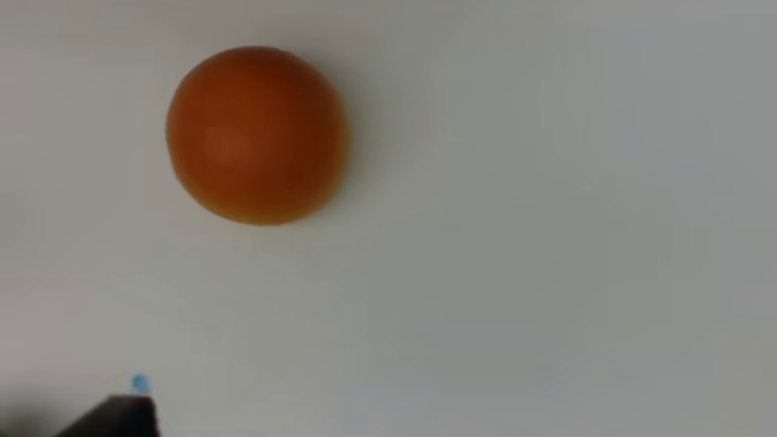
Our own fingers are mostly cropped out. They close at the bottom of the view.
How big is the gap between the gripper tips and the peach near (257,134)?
About 19.6 centimeters.
